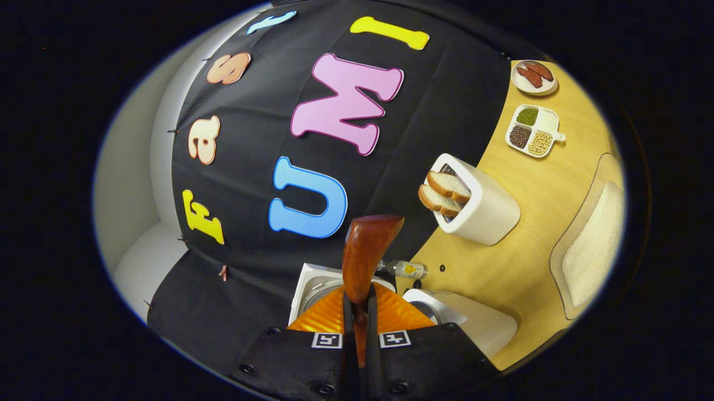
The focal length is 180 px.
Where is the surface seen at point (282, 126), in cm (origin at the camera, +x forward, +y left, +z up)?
(51.2, 25.2, 29.9)

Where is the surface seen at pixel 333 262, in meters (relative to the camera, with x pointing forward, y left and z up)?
(0.711, 0.102, -0.274)

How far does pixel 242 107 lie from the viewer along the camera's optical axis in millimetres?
467

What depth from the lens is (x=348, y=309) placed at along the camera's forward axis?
91 millimetres

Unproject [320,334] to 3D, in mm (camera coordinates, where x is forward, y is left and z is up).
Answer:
(61, 17, -68)

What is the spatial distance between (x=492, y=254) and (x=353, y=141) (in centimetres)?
53.8

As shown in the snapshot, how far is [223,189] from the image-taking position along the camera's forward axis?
2.005 feet

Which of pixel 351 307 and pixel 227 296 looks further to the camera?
pixel 227 296

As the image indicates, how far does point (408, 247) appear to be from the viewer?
68.5cm

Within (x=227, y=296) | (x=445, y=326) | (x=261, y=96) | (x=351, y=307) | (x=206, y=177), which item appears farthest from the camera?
(x=227, y=296)

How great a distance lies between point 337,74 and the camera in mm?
417

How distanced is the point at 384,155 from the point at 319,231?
1.304 feet

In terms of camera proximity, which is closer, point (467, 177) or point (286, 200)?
point (467, 177)

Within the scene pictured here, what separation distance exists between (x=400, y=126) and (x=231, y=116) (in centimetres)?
63.3

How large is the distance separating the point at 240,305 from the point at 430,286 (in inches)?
39.23

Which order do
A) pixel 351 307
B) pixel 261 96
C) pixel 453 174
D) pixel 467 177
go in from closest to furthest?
pixel 351 307
pixel 467 177
pixel 453 174
pixel 261 96

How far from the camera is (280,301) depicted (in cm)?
71.4

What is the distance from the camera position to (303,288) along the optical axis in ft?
0.936

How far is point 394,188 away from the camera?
598mm

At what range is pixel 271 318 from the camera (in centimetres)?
72.2

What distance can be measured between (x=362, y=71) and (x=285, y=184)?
518mm

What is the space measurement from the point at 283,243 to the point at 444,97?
863mm
